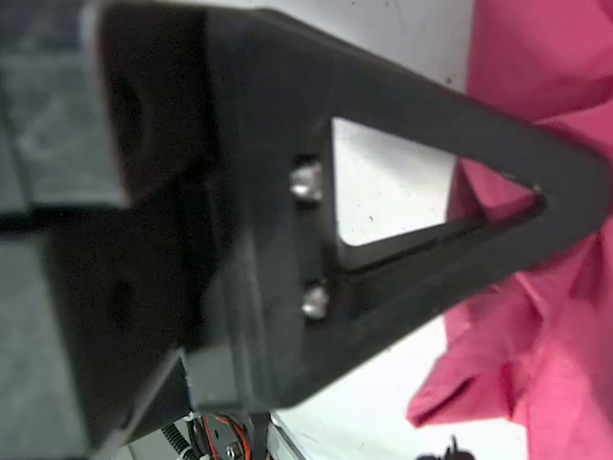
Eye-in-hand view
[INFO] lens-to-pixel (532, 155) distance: 84 mm
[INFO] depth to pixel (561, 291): 97 mm
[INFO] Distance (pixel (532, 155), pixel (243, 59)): 53 mm
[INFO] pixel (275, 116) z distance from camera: 77 mm
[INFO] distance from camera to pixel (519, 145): 84 mm
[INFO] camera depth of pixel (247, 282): 86 mm
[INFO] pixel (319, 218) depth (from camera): 87 mm
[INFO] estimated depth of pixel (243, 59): 74 mm
